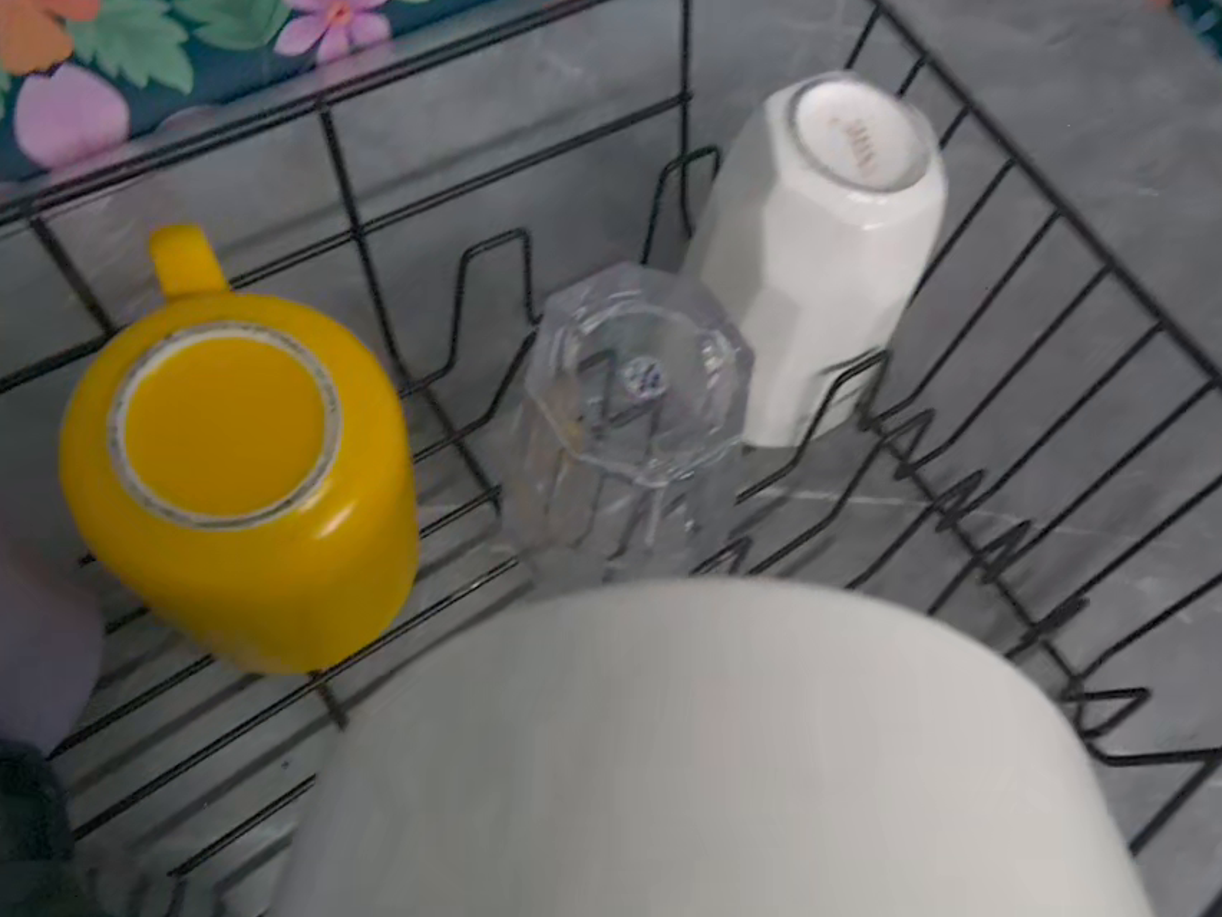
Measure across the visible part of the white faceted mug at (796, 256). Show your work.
Actual size ≈ 7.2 cm
Edge pixels: (705, 209), (901, 312)
Size in the image = sqrt((901 - 705)^2 + (312 - 209)^2) = 221 px
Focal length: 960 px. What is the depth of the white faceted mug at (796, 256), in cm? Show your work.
Depth = focal length * actual size / size in the image = 960 * 7.2 / 221 = 31.3 cm
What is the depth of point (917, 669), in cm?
7.9
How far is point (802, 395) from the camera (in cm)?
34.7
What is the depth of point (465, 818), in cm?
6.7
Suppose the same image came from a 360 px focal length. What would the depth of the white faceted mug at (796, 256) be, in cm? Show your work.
Depth = focal length * actual size / size in the image = 360 * 7.2 / 221 = 11.7 cm
